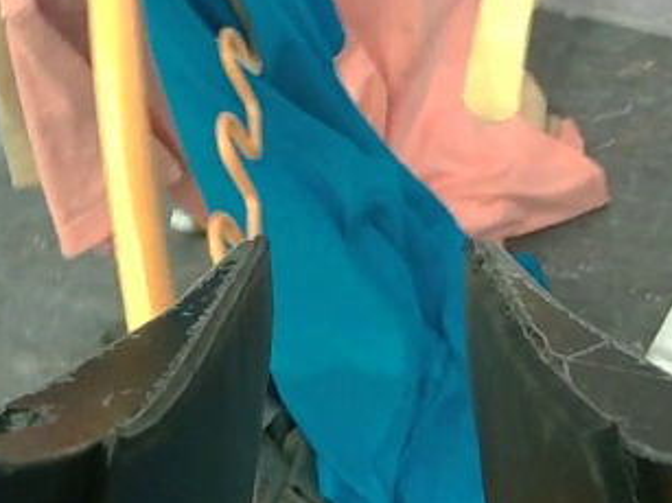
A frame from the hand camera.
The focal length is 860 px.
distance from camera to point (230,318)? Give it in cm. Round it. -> Point (230,318) sits about 11cm away.
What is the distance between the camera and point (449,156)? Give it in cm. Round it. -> That's 73cm.
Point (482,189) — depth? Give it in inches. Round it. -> I'd say 28in.
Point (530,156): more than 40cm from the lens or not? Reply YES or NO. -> YES.
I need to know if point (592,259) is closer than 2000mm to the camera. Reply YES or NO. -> YES.
